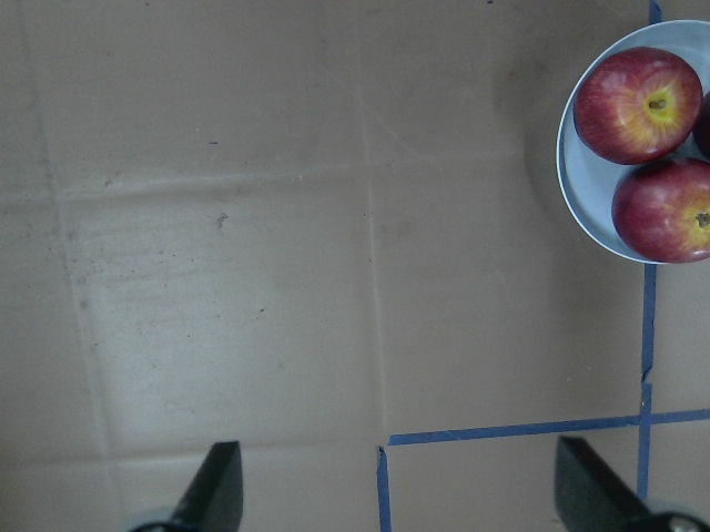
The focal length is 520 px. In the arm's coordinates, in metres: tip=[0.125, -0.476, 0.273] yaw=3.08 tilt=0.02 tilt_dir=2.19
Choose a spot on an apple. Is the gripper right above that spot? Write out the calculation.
Apple: pixel (637, 104)
Spot straight below the gripper: (369, 297)
Gap right in the image ~ 0.175 m
Gap up in the image ~ 0.138 m
Image right, in the arm's axes = (cos(yaw), sin(yaw)) = (cos(3.08), sin(3.08)) = (-0.998, 0.062)
Image up, in the arm's axes = (-sin(yaw), cos(yaw)) = (-0.062, -0.998)
Move = gap right * image right + gap up * image up = 0.175 * (-0.998, 0.062) + 0.138 * (-0.062, -0.998) = (-0.183, -0.127) m
New position = tip + move = (0.125, -0.476) + (-0.183, -0.127) = (-0.058, -0.603) m
Length of the move = sqrt((-0.183)**2 + (-0.127)**2) = 0.223 m
Lined up (within 0.02 m)? 0.223 >= 0.02, so no
